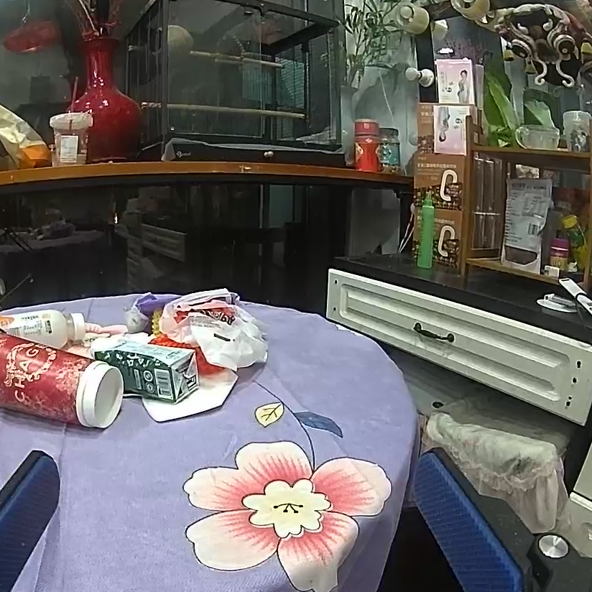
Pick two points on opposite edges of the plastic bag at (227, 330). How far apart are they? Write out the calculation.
Real size: about 13.5 cm
Edge pixels: (176, 299), (266, 355)
Apparent size = sqrt((266 - 176)^2 + (355 - 299)^2) = 106 px
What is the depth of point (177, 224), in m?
2.298
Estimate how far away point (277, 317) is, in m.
0.737
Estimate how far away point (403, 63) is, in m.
1.240
